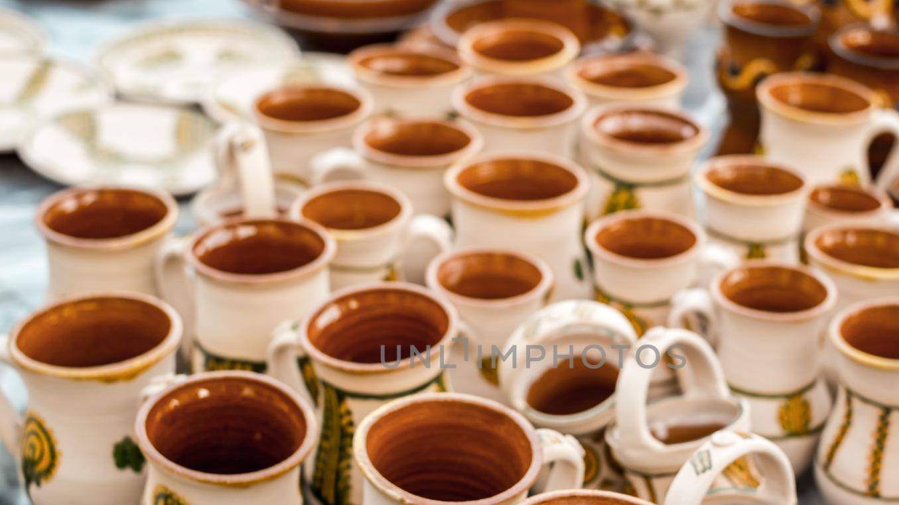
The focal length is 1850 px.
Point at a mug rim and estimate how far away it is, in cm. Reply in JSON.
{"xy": [432, 503], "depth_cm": 74.1}
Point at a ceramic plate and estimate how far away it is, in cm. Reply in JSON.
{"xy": [189, 56], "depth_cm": 146.0}
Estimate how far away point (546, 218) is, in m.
0.957
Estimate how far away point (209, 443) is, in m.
0.837
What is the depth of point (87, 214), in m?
0.987
